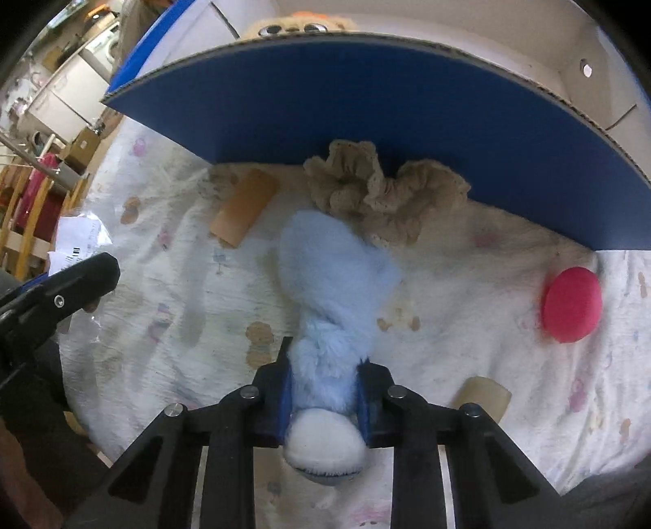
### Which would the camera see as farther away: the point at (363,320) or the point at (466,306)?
point at (466,306)

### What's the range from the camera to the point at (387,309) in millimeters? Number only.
131

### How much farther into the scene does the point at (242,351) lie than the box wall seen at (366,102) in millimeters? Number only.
65

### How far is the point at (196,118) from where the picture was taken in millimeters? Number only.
92

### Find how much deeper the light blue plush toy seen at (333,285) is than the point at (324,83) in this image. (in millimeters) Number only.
29

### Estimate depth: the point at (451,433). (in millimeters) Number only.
62

